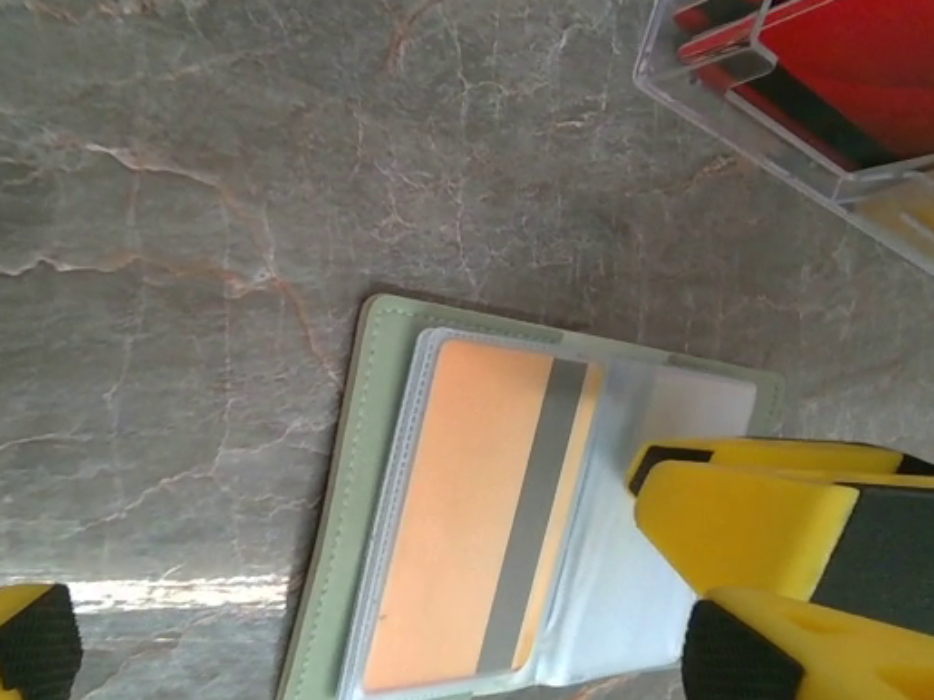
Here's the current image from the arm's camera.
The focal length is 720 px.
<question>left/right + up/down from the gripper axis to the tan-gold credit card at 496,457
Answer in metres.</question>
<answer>The gripper should go 0.028 m to the right and 0.027 m down.</answer>
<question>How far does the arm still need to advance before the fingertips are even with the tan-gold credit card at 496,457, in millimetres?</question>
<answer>That'd be 78 mm.</answer>
